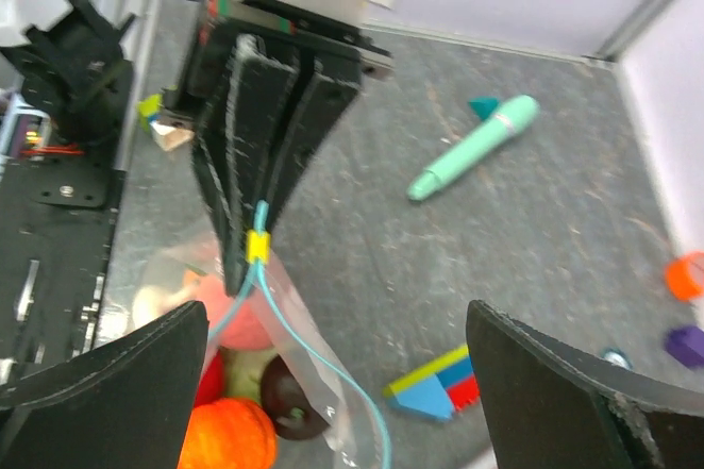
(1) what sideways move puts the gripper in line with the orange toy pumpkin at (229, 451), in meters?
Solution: 0.071 meters left
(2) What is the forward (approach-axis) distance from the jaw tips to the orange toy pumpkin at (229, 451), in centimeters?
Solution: roughly 0.8 centimeters
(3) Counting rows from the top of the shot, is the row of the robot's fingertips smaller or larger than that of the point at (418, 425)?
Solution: smaller
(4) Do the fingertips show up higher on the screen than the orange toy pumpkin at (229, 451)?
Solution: yes
